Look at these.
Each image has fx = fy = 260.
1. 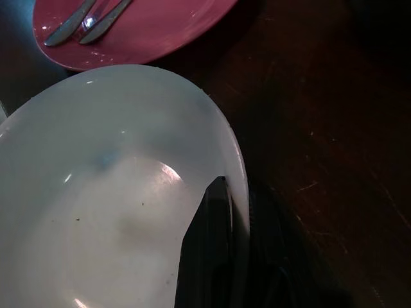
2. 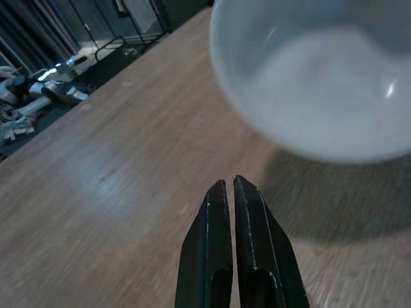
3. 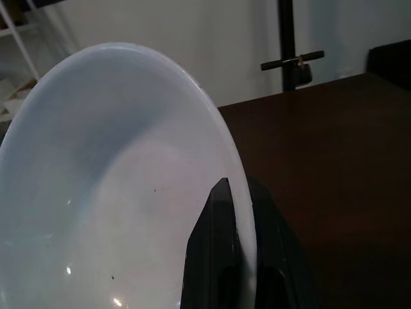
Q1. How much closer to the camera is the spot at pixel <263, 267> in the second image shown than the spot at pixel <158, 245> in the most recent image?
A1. 2.4 inches.

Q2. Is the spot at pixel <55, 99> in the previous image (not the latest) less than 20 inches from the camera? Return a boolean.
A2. False

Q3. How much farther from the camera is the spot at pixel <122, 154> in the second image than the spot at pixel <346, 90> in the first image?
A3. 6.5 inches.

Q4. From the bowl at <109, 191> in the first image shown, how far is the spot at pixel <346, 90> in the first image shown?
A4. 5.1 inches.

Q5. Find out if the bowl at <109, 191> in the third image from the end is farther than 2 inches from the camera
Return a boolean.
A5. True

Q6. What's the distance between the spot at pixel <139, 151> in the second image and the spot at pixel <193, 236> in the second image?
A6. 8.7 inches.

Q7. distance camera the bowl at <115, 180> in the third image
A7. 5.7 inches.

